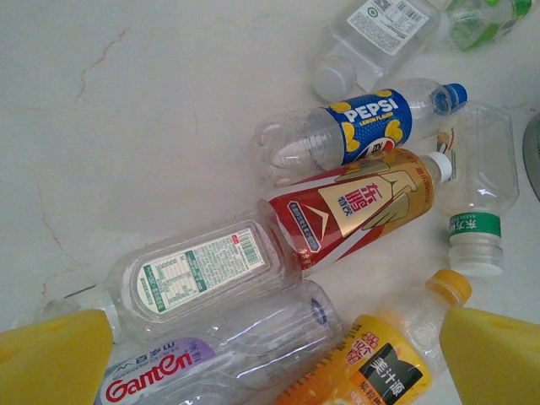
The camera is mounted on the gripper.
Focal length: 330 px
The orange-labelled bottle at (370, 368) has a depth from the camera of 208 mm.
Taking the white label at (194, 274) as the reference, the point at (109, 225) is farther away by 57 mm.
The Ganten bottle at (211, 362) is at a depth of 196 mm.
The depth gap between the red-and-gold bottle at (354, 211) and the farther Pepsi bottle at (363, 126) is 37 mm.
Of the green bottle at (484, 16) and the point at (147, 128), the one sitting further away is the green bottle at (484, 16).
The depth at the point at (93, 251) is 250 mm.
The 3D distance between the green bottle at (484, 16) and the red-and-gold bottle at (354, 211) comes to 333 mm.
The point at (413, 135) is more remote from the camera than the point at (440, 338) by 208 mm.
